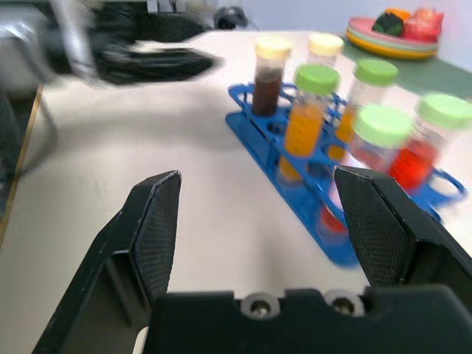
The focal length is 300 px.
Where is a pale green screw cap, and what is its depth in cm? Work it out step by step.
Pixel: (382, 125)
Endpoints: (357, 117), (409, 134)
Apparent span = √((409 − 357)² + (134 − 117)²) = 55 px
True span ≈ 3.0 cm
Distance from the camera = focal length × true span ÷ apparent span = 300 × 3.0 ÷ 55 = 16.4 cm
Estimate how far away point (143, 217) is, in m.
0.069
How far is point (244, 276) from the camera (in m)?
0.212
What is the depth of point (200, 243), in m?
0.230
